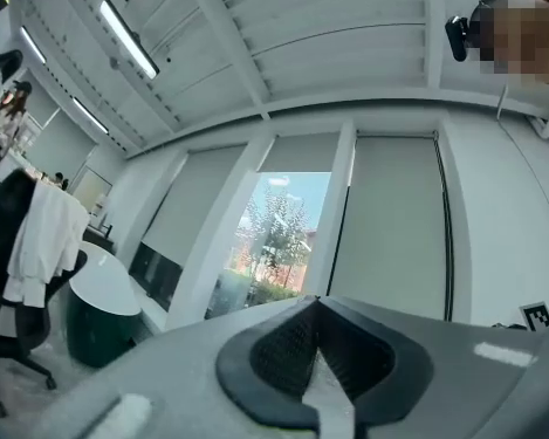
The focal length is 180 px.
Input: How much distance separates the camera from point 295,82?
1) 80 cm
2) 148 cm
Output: 2
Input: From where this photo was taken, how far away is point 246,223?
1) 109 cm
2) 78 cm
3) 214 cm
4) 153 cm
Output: 4
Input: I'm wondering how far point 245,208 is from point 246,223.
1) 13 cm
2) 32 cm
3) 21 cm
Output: 1
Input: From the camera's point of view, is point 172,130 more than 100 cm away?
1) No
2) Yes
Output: 2
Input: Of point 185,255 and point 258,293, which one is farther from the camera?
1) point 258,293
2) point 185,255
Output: 2
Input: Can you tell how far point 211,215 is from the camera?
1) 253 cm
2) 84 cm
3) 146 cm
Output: 3
